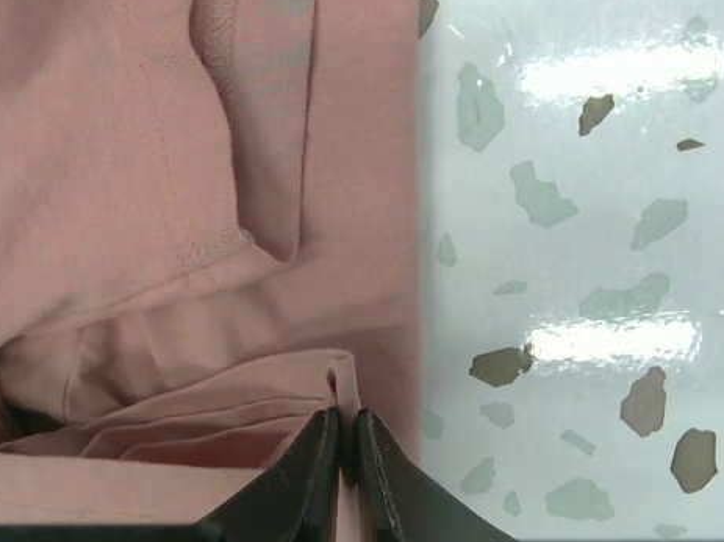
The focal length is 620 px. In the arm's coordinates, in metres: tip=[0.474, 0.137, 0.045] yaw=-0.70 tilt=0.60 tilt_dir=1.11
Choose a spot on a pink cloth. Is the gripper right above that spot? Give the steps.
Pink cloth: at (129, 181)
Spot straight below the gripper: (346, 425)
Gap right in the picture ≈ -0.058 m
Gap up in the picture ≈ 0.057 m
Picture right, in the arm's axes = (cos(yaw), sin(yaw)) = (cos(-0.70), sin(-0.70)) = (0.765, -0.644)
Picture up, in the arm's axes = (-sin(yaw), cos(yaw)) = (0.644, 0.765)
Move = gap right × picture right + gap up × picture up = -0.058 × (0.765, -0.644) + 0.057 × (0.644, 0.765) = (-0.008, 0.081) m
New position = tip + move = (0.474, 0.137) + (-0.008, 0.081) = (0.466, 0.218) m
Distance to move = √((-0.008)² + 0.081²) = 0.081 m
Lined up (within 0.02 m)? 0.081 ≥ 0.02, so no
